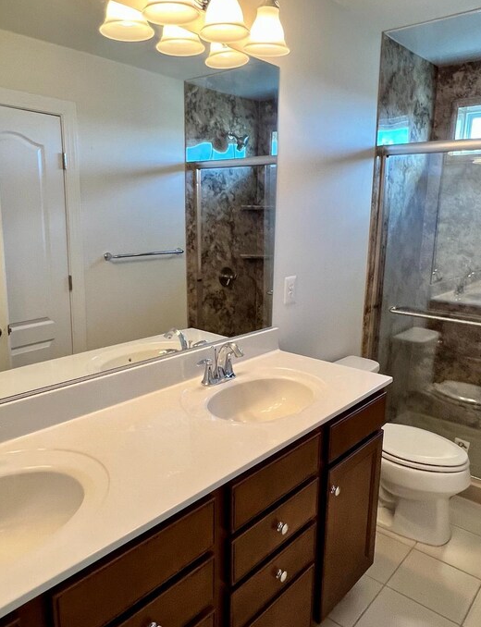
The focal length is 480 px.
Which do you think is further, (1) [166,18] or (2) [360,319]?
(2) [360,319]

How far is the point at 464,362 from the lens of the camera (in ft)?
9.95

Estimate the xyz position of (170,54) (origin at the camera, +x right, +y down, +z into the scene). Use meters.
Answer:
(-0.22, -0.83, 1.55)

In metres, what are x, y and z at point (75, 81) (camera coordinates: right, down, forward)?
(-0.45, -0.63, 1.32)

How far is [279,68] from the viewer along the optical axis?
75.2 inches

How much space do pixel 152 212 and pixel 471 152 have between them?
2005 mm

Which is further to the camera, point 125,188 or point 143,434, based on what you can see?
point 125,188

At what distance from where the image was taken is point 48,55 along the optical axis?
4.13 ft

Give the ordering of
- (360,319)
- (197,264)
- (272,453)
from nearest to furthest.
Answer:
(272,453)
(197,264)
(360,319)

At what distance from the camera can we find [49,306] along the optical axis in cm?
136

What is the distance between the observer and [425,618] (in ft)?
5.96

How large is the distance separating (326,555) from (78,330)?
3.52 feet

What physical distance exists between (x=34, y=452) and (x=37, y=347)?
315 mm

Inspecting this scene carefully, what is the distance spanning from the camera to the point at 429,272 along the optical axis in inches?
118

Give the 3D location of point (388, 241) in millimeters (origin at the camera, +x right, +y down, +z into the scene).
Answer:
(854, -412, 2799)

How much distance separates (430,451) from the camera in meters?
2.18

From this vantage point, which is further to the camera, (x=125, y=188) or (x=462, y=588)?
(x=462, y=588)

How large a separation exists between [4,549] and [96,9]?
1.38m

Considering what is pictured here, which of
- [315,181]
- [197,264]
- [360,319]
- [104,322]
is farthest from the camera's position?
[360,319]

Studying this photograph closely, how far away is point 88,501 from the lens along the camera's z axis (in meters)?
0.98

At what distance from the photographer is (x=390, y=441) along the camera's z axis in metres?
2.26

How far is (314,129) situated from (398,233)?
1.00 meters

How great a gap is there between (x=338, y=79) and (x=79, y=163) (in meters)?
1.40
